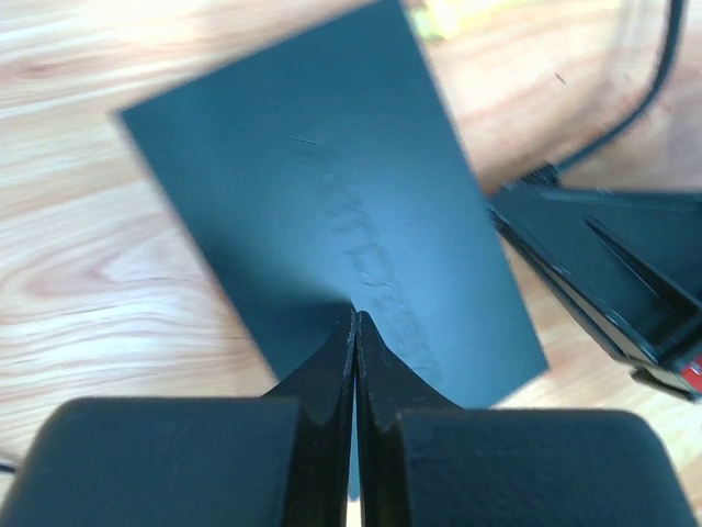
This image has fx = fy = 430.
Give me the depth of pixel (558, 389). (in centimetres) Around 21.8 centimetres
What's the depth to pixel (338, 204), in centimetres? Around 14.4 centimetres
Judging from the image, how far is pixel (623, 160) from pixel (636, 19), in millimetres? Around 65 millimetres
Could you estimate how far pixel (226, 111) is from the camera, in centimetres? Around 12.9 centimetres
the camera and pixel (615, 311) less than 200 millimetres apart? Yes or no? Yes
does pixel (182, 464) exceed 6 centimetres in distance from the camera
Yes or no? No
